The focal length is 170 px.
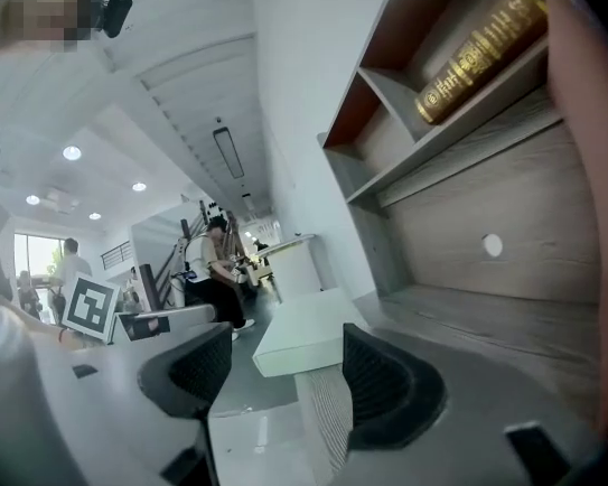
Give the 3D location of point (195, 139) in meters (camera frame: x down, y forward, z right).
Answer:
(-1.441, 1.820, -1.457)

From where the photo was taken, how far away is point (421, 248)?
456 mm

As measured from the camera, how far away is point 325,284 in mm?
1862

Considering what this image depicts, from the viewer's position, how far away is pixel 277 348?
0.306 m

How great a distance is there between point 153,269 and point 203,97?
2.852m

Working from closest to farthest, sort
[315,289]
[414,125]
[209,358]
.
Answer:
[209,358] < [414,125] < [315,289]

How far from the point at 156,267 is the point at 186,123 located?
2.513 meters

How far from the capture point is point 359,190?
0.446 meters

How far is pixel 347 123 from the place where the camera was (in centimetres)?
44.1

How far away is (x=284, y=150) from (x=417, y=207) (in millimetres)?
1419

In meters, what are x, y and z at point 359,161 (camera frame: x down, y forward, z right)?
(-0.286, 0.559, 0.202)

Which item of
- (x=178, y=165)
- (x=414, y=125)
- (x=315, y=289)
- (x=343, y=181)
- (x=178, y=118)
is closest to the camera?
(x=414, y=125)

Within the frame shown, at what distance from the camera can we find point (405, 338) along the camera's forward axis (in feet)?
0.960

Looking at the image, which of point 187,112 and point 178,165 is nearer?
point 187,112

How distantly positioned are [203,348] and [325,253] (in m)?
1.431

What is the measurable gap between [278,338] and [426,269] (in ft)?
1.508

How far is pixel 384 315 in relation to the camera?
1.354ft

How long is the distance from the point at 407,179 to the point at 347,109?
0.242 metres

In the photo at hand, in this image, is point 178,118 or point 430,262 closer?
point 430,262

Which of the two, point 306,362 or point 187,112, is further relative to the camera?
point 187,112

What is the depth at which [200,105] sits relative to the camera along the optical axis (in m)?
1.401

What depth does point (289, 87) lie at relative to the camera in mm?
848

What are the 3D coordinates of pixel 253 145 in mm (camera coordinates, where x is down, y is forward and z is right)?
(-1636, 2489, -806)
